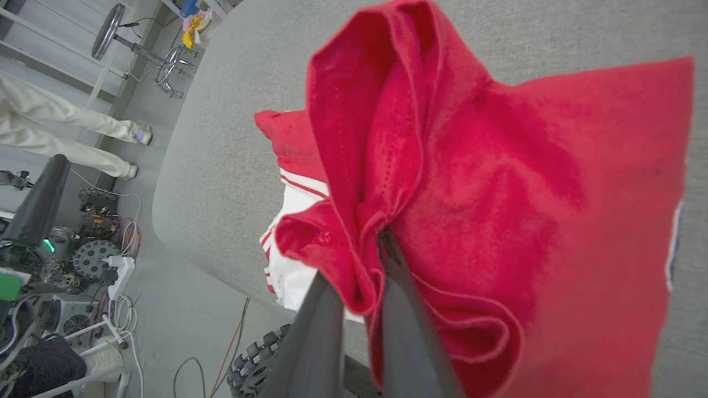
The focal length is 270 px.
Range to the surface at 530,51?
Somewhere near 6.7 in.
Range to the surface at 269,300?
Somewhere near 10.7 in.
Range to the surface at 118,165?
Somewhere near 81.3 in.
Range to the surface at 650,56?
Somewhere near 5.3 in.
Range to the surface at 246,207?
Somewhere near 12.4 in.
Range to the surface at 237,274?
Somewhere near 12.4 in.
